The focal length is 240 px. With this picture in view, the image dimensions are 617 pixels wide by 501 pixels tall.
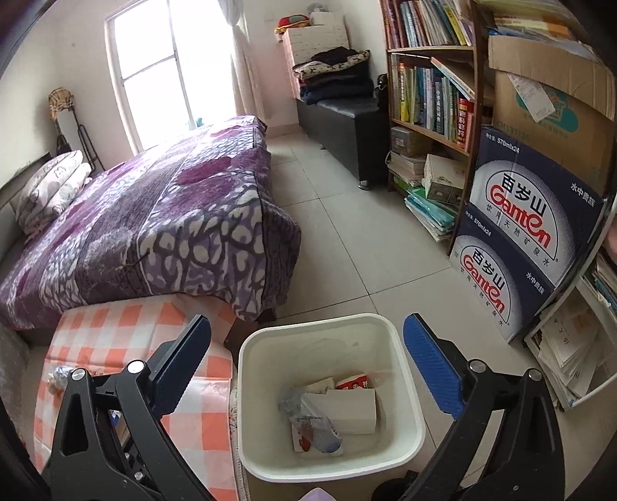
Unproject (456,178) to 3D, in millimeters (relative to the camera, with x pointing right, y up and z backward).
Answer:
(480, 238, -642)

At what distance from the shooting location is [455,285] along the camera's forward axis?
0.64 m

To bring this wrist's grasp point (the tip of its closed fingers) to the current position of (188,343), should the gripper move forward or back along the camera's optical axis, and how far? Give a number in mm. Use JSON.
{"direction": "back", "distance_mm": 43}

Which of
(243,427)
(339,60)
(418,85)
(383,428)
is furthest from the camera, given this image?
(339,60)

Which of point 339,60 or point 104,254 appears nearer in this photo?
point 104,254

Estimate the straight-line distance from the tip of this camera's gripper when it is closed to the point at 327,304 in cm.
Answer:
55.7

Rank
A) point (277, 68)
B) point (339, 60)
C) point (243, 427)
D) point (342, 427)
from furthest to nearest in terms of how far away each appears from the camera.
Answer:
point (277, 68) > point (339, 60) > point (342, 427) > point (243, 427)

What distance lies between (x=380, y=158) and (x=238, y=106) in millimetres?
1576

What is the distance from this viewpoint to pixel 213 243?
1.379 ft

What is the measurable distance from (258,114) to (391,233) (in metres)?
1.79

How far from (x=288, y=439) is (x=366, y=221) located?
2.642ft

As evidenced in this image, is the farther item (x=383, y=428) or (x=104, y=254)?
(x=104, y=254)

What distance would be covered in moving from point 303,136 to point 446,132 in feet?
5.45

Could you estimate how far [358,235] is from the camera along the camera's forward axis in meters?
0.88

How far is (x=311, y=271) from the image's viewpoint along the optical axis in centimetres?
77.6

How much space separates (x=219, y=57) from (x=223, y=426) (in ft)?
8.50

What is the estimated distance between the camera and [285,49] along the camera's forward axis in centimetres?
139.8

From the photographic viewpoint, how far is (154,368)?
66 millimetres

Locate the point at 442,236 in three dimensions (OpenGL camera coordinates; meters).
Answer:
(0.444, 0.052, -0.699)

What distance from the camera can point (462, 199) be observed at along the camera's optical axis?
0.59 metres

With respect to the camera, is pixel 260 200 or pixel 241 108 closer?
pixel 260 200

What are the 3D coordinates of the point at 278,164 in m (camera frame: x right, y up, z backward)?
(-0.201, 0.594, -1.536)

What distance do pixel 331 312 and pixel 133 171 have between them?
1198 millimetres

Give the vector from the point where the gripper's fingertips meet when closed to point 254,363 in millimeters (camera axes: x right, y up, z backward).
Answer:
(-83, -132, -194)

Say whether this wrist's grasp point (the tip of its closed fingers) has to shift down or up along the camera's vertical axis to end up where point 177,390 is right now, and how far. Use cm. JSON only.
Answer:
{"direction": "down", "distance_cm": 1.8}

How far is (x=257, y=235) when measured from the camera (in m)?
0.45

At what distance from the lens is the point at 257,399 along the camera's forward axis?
0.993ft
